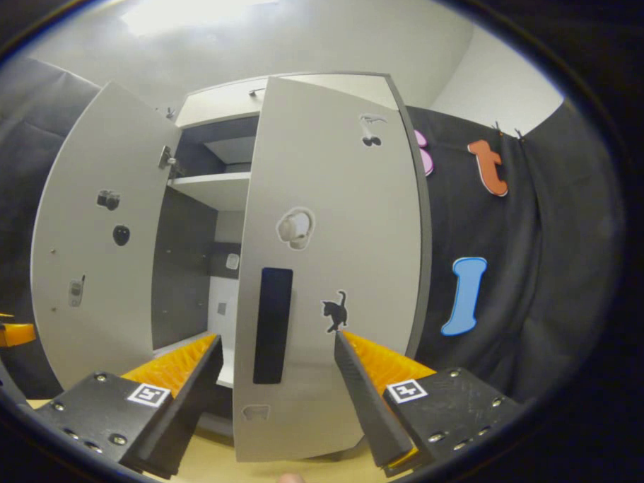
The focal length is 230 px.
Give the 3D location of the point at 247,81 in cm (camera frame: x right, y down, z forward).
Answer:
(-17.0, -49.3, 44.0)

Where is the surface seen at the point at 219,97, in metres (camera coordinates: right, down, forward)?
(-0.241, -0.432, 0.432)

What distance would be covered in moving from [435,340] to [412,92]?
2.321 metres

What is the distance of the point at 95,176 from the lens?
19.3 cm

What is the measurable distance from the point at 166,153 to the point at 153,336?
0.478 meters

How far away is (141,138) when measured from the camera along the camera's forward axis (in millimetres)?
276

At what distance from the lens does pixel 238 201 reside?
561 millimetres

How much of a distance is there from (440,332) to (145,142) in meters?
1.111

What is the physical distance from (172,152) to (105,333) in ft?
1.458

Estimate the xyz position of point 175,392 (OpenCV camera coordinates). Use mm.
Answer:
(-59, 77, 62)

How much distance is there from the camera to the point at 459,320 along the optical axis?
732 millimetres

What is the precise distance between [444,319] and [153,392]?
926 millimetres

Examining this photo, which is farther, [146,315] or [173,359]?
[146,315]

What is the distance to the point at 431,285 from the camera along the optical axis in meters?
0.759

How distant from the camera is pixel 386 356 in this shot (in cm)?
11.6

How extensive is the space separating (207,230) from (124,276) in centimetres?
34.9

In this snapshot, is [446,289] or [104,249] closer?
[104,249]

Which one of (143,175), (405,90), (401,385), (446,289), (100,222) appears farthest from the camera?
(405,90)

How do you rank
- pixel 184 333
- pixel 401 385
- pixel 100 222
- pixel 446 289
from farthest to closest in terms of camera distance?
pixel 446 289, pixel 184 333, pixel 100 222, pixel 401 385

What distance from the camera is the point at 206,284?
0.615m

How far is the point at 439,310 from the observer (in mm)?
750

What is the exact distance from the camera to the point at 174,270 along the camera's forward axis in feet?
1.514

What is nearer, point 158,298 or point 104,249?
point 104,249
